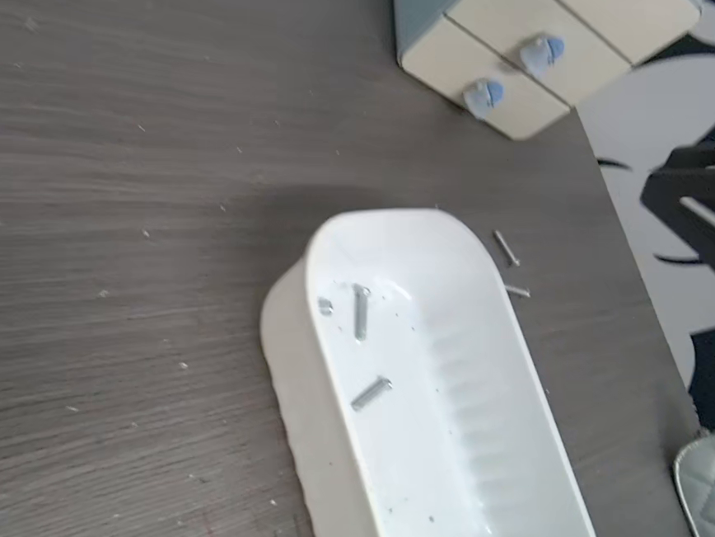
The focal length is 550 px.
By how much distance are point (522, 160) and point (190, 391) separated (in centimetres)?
45.0

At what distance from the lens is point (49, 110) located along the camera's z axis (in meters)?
0.27

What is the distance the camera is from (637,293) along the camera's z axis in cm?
68.3

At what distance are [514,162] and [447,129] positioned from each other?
9.6 centimetres

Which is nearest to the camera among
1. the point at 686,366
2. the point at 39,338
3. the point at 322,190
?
the point at 39,338

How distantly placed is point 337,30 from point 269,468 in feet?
1.13

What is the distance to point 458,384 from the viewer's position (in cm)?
39.7

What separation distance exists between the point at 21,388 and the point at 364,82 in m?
0.36

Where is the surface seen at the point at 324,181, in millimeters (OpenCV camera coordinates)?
(-27, -57, 405)

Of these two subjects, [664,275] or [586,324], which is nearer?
[586,324]

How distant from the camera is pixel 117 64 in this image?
1.039ft

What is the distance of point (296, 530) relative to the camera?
0.939ft

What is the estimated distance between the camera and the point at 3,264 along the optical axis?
0.753 ft

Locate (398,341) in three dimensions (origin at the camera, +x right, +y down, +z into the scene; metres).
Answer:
(0.024, 0.048, 0.392)

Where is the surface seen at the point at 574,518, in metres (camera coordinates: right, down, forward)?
(0.124, 0.140, 0.351)

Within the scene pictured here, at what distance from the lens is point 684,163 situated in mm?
302

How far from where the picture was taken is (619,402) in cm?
56.9

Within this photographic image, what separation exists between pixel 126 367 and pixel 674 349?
2.240ft

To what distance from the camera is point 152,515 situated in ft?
0.77

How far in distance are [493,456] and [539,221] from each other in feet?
0.91

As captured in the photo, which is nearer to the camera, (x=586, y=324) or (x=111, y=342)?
(x=111, y=342)

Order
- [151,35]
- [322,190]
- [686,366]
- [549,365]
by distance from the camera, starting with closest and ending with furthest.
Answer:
[151,35] → [322,190] → [549,365] → [686,366]

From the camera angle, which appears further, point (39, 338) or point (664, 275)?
point (664, 275)
